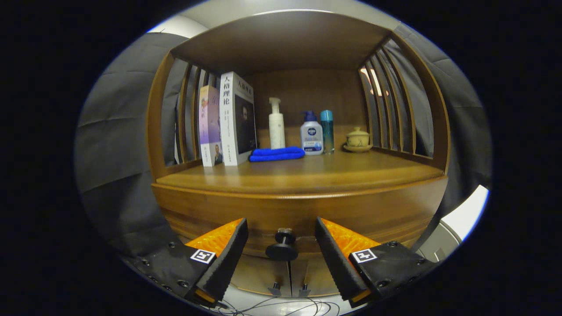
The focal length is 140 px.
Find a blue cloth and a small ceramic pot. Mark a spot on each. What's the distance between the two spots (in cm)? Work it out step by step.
Blue cloth: at (291, 152), depth ≈ 35.2 cm
Small ceramic pot: at (358, 137), depth ≈ 36.0 cm
Gap in the image plane ≈ 19.5 cm
Depth gap = 36.0 - 35.2 = 0.8 cm
Total distance = sqrt(gap in the image plane^2 + depth gap^2) = sqrt(19.5^2 + 0.8^2) = 19.5 cm
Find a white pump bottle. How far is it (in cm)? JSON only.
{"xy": [275, 116], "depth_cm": 38.6}
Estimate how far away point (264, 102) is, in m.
0.473
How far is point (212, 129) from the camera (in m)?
0.319
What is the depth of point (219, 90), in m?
0.323
